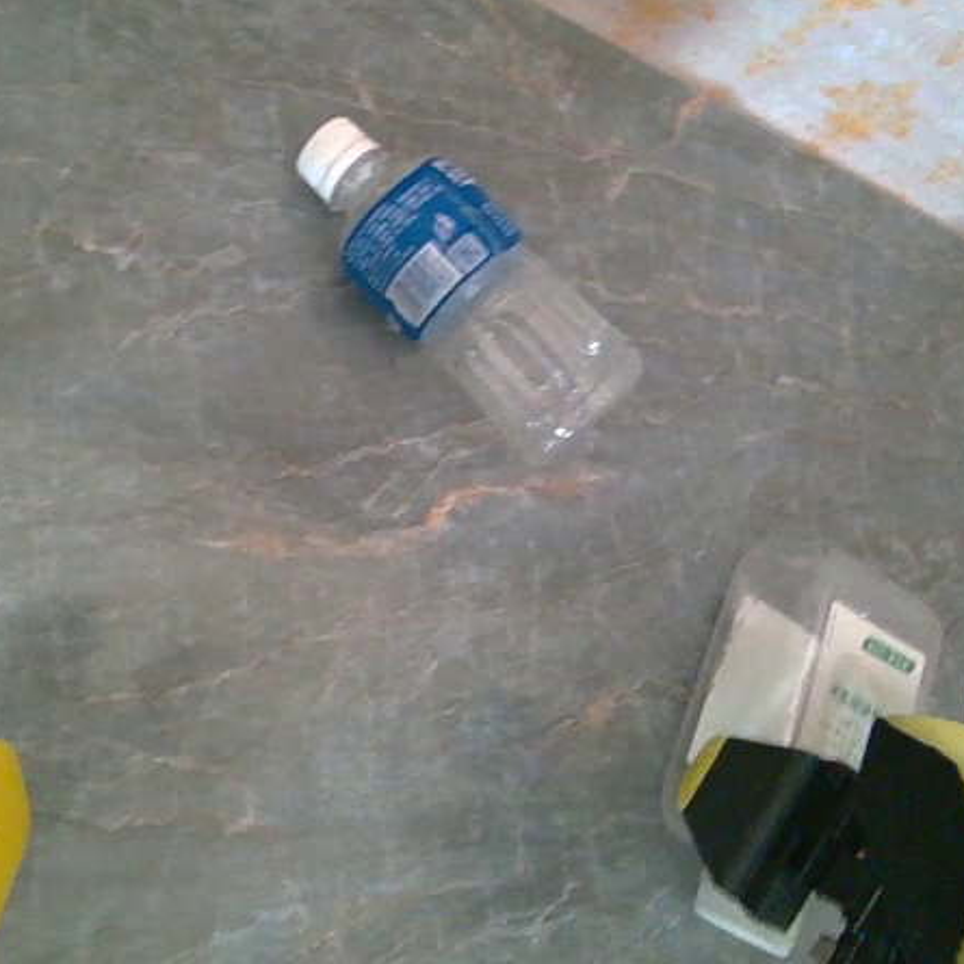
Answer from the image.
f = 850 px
### Is the white-capped bottle beyond where the jaws end up after a 0.11 m advance along their pointing direction?
Yes.

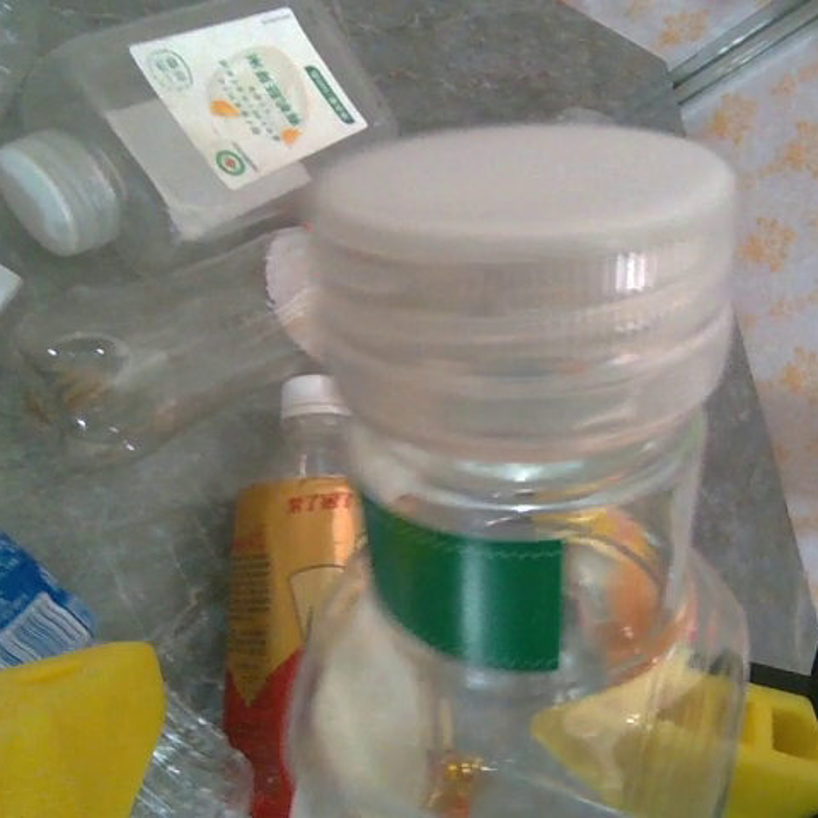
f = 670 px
### Is the white cap at 58,188 beyond where the jaws end up after a 0.33 m advance along their pointing direction?
No.

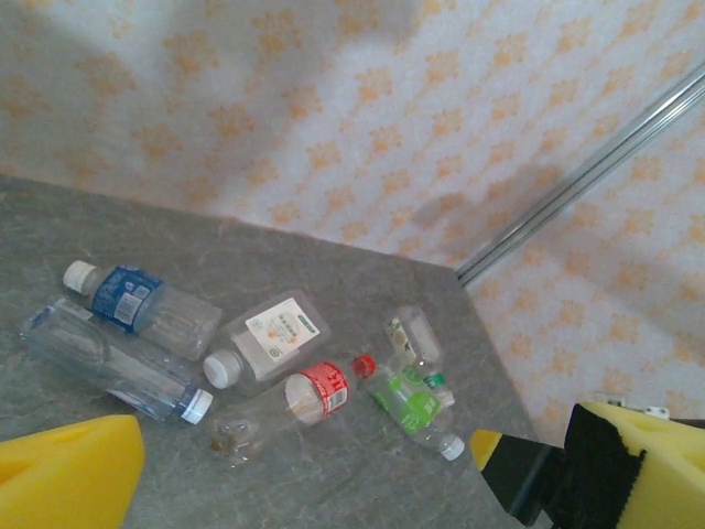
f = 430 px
### Is the red label at 328,380 beyond where the jaws end up after a 0.6 m advance along their pointing direction?
No.

